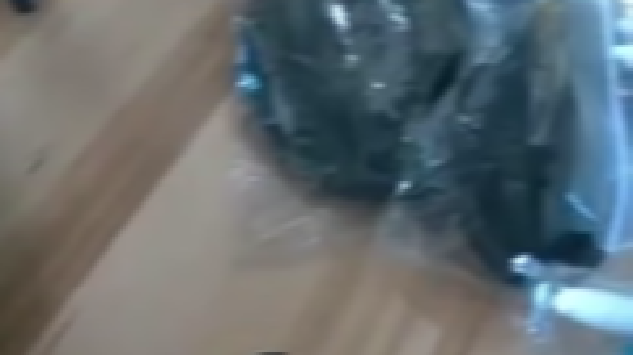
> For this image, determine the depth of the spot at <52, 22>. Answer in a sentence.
In this image, the depth of the spot at <52, 22> is roughly 7.9 inches.
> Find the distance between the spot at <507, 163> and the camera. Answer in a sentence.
The distance between the camera and the spot at <507, 163> comes out to 8.5 inches.
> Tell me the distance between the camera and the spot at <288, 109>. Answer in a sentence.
The range from the camera to the spot at <288, 109> is 8.2 inches.
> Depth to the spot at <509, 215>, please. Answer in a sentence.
The distance between the camera and the spot at <509, 215> comes out to 8.4 inches.
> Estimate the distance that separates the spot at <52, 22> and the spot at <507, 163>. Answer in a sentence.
The direct distance between the spot at <52, 22> and the spot at <507, 163> works out to 4.8 inches.
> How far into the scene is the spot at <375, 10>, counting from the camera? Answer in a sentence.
The range from the camera to the spot at <375, 10> is 8.6 inches.
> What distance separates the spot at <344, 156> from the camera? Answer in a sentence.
The spot at <344, 156> sits 8.3 inches from the camera.
